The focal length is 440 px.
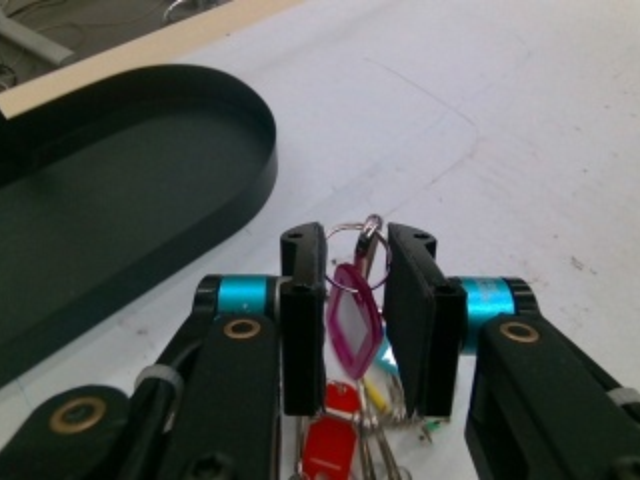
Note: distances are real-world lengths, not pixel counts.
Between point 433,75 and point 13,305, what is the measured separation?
0.345 meters

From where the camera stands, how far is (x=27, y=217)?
27.2 cm

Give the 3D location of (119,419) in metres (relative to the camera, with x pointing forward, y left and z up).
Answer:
(0.054, 0.025, -0.022)

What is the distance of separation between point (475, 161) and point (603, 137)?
10.6 centimetres

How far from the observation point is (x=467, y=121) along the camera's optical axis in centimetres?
33.5

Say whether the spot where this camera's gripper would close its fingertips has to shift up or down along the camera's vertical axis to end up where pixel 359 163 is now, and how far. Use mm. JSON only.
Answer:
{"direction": "up", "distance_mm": 62}

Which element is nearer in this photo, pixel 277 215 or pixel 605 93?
pixel 277 215

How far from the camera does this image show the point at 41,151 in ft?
0.989

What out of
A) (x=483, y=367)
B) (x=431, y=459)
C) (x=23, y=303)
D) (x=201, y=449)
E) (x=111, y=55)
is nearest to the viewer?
(x=201, y=449)

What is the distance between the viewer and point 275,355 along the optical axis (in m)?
0.064

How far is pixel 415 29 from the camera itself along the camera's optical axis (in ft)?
1.338

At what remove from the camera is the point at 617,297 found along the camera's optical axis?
251 mm

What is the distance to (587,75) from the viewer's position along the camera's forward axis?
37.3 cm

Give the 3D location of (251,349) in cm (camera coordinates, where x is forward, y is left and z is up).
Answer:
(6.5, 1.0, -1.6)

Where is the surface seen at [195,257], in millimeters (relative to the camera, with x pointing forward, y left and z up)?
(255, 74, -10)

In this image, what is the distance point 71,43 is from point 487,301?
6.090ft

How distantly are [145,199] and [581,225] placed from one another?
0.283 meters

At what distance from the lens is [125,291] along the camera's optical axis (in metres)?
0.230

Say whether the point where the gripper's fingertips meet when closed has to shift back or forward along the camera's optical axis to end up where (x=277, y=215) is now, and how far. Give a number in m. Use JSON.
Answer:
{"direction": "forward", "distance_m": 0.165}

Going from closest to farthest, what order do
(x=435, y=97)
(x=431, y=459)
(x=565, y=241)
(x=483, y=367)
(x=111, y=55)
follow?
1. (x=483, y=367)
2. (x=431, y=459)
3. (x=565, y=241)
4. (x=435, y=97)
5. (x=111, y=55)

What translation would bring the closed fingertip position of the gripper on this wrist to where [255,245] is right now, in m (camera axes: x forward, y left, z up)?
(0.151, 0.047, 0.004)

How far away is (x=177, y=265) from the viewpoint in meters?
0.248

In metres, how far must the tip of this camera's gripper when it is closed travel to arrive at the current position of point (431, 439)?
0.133

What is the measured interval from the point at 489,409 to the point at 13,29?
1893 millimetres

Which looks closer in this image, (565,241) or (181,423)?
(181,423)

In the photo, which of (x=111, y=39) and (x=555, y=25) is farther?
(x=111, y=39)

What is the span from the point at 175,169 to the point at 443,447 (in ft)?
0.771
